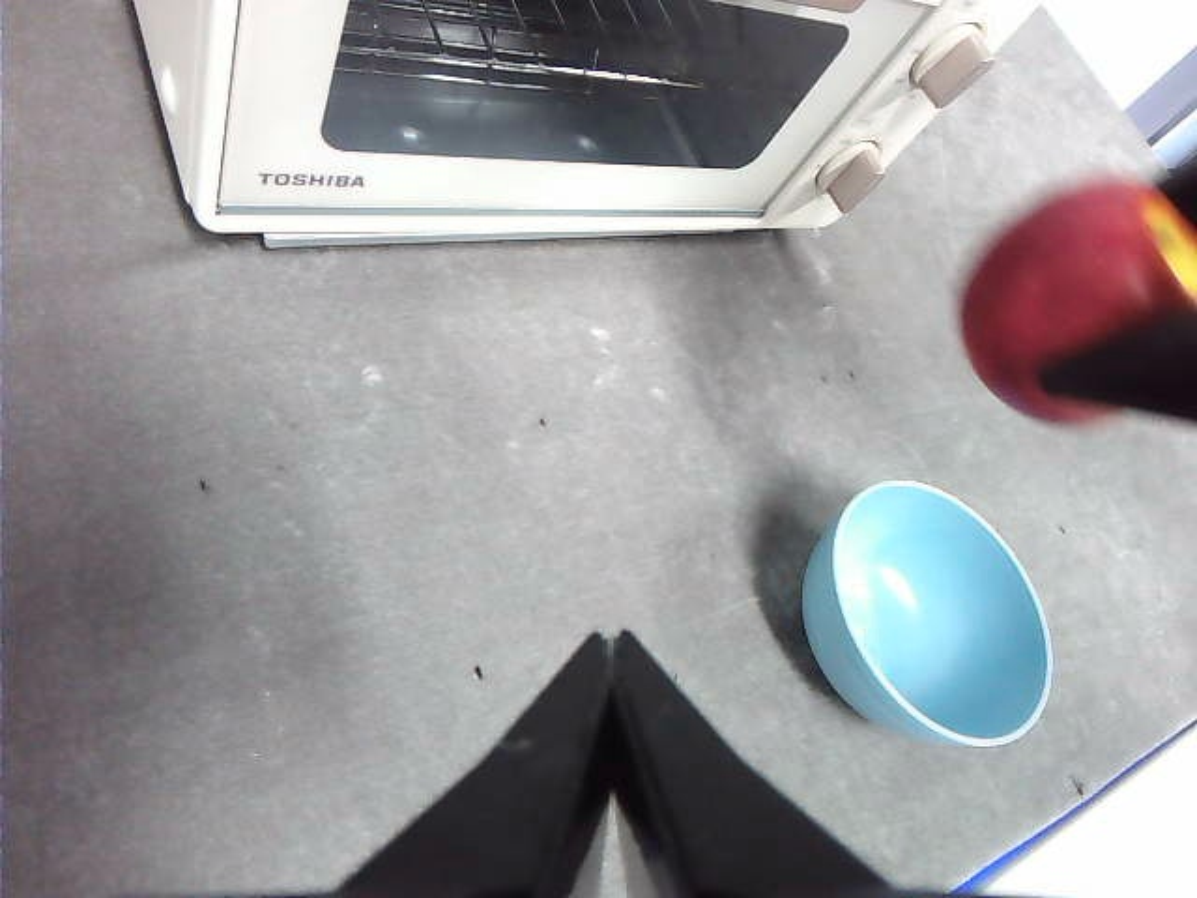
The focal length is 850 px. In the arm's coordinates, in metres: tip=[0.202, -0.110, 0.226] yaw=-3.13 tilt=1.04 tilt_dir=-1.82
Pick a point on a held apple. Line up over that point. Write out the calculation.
Held apple: pixel (1067, 289)
Spot straight below the gripper: (367, 890)
Offset right in the picture: about 0.127 m
Offset up in the picture: about 0.120 m
Picture right, in the arm's axes = (cos(yaw), sin(yaw)) = (cos(-3.13), sin(-3.13)) = (-1.000, -0.012)
Picture up, in the arm's axes = (-sin(yaw), cos(yaw)) = (0.012, -1.000)
Move = offset right * picture right + offset up * picture up = 0.127 * (-1.000, -0.012) + 0.120 * (0.012, -1.000) = (-0.126, -0.122) m
Target = tip + move = (0.202, -0.110) + (-0.126, -0.122) = (0.076, -0.232) m
Distance to move = sqrt((-0.126)^2 + (-0.122)^2) = 0.175 m
Already lined up (within 0.02 m)? 0.175 >= 0.02, so no
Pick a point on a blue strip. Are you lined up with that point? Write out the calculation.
Blue strip: pixel (1025, 850)
Spot straight below the gripper: (367, 890)
Offset right in the picture: about 0.303 m
Offset up in the picture: about 0.034 m
Picture right, in the arm's axes = (cos(yaw), sin(yaw)) = (cos(-3.13), sin(-3.13)) = (-1.000, -0.012)
Picture up, in the arm's axes = (-sin(yaw), cos(yaw)) = (0.012, -1.000)
Move = offset right * picture right + offset up * picture up = 0.303 * (-1.000, -0.012) + 0.034 * (0.012, -1.000) = (-0.303, -0.038) m
Target = tip + move = (0.202, -0.110) + (-0.303, -0.038) = (-0.101, -0.148) m
Distance to move = sqrt((-0.303)^2 + (-0.038)^2) = 0.305 m
Lined up (within 0.02 m)? 0.305 >= 0.02, so no
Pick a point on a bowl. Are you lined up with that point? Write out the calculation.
Bowl: pixel (930, 610)
Spot straight below the gripper: (367, 890)
Offset right in the picture: about 0.256 m
Offset up in the picture: about 0.138 m
Picture right, in the arm's axes = (cos(yaw), sin(yaw)) = (cos(-3.13), sin(-3.13)) = (-1.000, -0.012)
Picture up, in the arm's axes = (-sin(yaw), cos(yaw)) = (0.012, -1.000)
Move = offset right * picture right + offset up * picture up = 0.256 * (-1.000, -0.012) + 0.138 * (0.012, -1.000) = (-0.254, -0.141) m
Target = tip + move = (0.202, -0.110) + (-0.254, -0.141) = (-0.052, -0.251) m
Distance to move = sqrt((-0.254)^2 + (-0.141)^2) = 0.291 m
Lined up (within 0.02 m)? 0.291 >= 0.02, so no
